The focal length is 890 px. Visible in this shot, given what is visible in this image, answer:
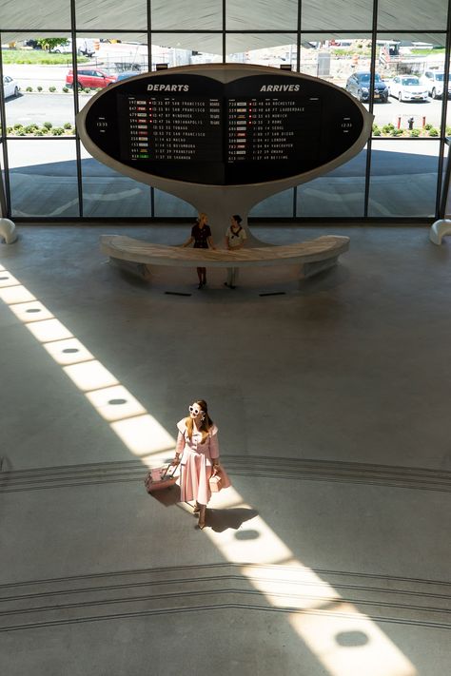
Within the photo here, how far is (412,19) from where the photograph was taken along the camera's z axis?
18.7 m

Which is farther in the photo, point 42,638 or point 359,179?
point 359,179

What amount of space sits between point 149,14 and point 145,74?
14.0 ft

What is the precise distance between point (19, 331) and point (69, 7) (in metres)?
9.07

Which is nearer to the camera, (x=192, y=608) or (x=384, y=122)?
(x=192, y=608)

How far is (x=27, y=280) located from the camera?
49.6 feet

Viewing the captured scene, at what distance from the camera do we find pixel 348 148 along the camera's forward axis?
50.6 feet

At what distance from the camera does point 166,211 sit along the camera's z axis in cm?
2000

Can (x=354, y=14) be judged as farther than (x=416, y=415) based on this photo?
Yes

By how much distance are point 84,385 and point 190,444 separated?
358 cm

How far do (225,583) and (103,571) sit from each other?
1.00 meters

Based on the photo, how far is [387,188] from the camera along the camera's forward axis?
66.4ft

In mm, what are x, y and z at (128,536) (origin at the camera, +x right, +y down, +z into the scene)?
(-826, 1701, 7609)

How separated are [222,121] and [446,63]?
6323 mm

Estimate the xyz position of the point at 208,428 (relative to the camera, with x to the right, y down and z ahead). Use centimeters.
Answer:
(-14, 76, 749)

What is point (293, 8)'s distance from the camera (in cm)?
1864

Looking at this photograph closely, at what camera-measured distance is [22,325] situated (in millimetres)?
12945

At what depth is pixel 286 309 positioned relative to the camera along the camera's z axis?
13.8 metres

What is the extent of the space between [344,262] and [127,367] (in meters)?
6.35

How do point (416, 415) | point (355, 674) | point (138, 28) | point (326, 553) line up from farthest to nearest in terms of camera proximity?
1. point (138, 28)
2. point (416, 415)
3. point (326, 553)
4. point (355, 674)

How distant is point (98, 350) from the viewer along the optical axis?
39.3 ft

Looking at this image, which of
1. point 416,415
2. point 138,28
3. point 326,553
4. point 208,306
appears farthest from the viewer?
point 138,28

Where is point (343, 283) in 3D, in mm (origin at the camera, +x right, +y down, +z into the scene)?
(1988, -918, 15055)
